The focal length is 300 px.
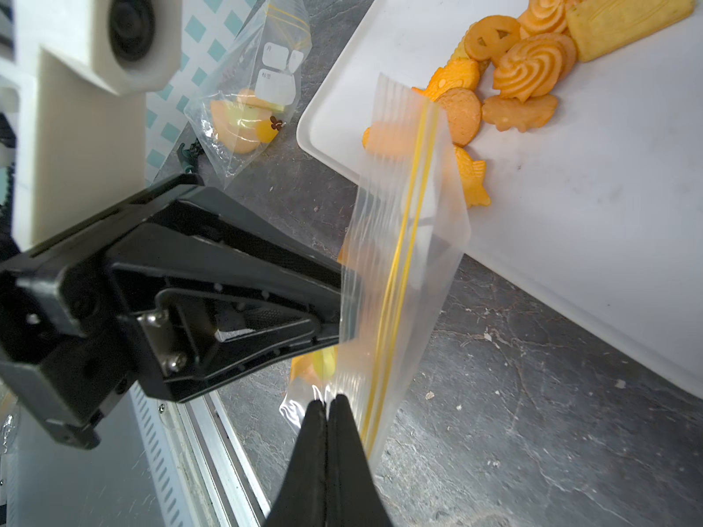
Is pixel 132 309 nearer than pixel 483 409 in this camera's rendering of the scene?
Yes

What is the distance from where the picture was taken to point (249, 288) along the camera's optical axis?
100 mm

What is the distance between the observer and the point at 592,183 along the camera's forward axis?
201 millimetres

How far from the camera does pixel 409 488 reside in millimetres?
207

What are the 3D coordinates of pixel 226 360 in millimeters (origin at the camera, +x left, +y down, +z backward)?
(51, 36, -114)

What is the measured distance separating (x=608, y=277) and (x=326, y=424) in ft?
0.618

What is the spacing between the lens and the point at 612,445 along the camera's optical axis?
0.560 feet

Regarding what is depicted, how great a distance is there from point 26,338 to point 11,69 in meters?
0.069

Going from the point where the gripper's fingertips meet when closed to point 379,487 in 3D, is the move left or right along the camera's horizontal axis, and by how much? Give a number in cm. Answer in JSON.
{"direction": "right", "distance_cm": 2.8}

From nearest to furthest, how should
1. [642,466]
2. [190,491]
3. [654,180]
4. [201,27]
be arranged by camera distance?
[642,466], [654,180], [190,491], [201,27]

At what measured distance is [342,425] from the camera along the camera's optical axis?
0.084 metres

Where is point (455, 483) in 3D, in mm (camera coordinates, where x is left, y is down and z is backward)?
(-64, 129, -197)

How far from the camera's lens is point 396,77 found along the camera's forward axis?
29.6 centimetres

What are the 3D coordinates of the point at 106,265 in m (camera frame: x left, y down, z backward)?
(0.075, 0.001, -0.083)

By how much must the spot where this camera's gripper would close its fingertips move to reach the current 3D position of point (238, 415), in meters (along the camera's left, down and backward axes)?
(0.105, 0.094, -0.194)

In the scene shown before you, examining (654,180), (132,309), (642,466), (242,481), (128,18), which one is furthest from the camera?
(242,481)

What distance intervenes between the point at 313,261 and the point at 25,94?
0.303 ft

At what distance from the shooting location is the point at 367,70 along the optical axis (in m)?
0.318

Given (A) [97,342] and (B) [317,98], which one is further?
(B) [317,98]

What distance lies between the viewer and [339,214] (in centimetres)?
29.2

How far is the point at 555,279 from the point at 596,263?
0.072 feet

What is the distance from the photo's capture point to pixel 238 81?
0.301 metres

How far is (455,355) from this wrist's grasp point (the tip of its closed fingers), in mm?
143

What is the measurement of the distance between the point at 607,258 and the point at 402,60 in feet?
0.783

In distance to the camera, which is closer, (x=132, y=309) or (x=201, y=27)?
(x=132, y=309)

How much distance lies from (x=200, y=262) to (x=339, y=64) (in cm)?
32.2

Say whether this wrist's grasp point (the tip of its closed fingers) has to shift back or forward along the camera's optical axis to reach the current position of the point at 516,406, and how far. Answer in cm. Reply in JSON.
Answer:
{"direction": "forward", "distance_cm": 9.6}
